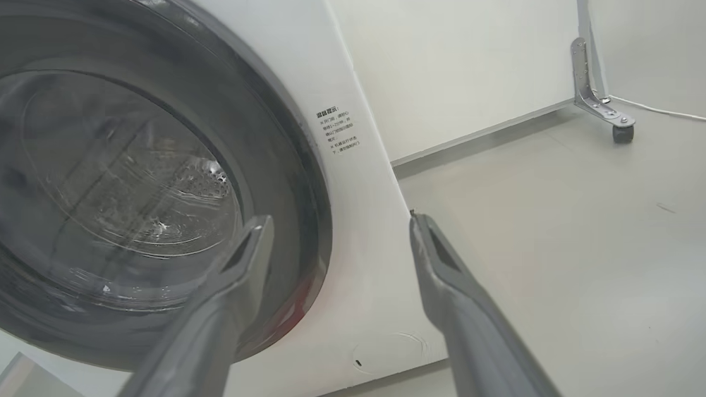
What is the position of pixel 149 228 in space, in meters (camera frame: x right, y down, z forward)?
(-0.264, 0.038, 0.448)

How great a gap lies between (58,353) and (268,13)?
514mm

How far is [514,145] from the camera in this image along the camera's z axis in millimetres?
1006

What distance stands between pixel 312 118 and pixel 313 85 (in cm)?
3.1

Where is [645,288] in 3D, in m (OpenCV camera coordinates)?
(0.469, 0.144, 0.535)

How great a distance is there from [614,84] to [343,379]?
114.8 centimetres

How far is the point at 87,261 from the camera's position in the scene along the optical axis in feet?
1.487

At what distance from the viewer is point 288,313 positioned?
1.448ft

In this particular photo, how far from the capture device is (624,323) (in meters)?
0.506

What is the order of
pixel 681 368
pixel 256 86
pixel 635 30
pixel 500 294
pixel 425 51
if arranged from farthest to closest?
pixel 635 30
pixel 425 51
pixel 500 294
pixel 681 368
pixel 256 86

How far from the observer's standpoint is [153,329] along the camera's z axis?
44.6 centimetres

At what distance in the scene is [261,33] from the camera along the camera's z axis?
30.9 cm

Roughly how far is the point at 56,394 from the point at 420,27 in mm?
1332

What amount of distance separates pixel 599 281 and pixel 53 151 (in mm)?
797

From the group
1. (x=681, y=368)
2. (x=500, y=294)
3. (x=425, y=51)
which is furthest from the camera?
(x=425, y=51)

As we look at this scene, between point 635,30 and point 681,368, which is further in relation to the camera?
point 635,30

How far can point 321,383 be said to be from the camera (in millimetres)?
557

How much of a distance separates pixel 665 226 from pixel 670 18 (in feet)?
3.690

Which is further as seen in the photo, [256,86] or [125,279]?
[125,279]

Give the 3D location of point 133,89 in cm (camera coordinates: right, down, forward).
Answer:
(-20.0, -10.0, 31.8)

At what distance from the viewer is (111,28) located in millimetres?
281

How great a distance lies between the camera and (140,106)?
0.335 meters

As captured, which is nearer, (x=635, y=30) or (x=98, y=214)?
(x=98, y=214)
